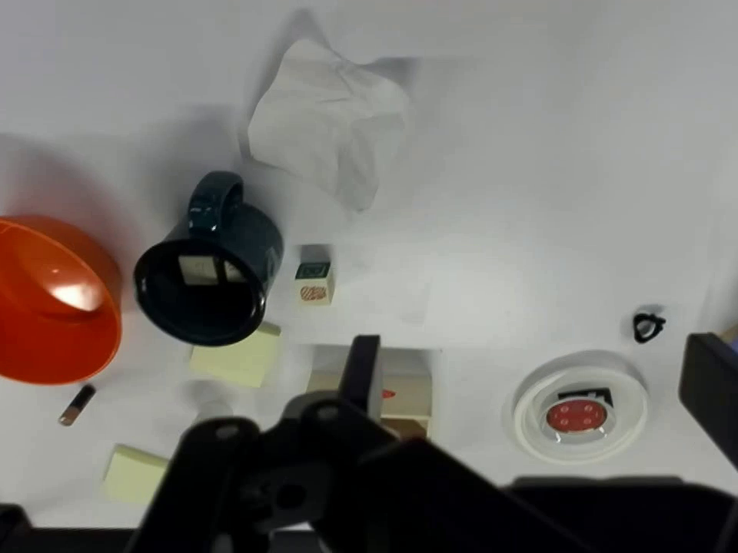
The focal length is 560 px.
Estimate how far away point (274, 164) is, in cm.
49.2
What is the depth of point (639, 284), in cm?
55.5
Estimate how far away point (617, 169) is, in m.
0.494
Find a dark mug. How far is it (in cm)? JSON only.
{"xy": [207, 269], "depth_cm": 49.9}
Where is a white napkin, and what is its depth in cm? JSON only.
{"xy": [327, 129], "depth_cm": 46.6}
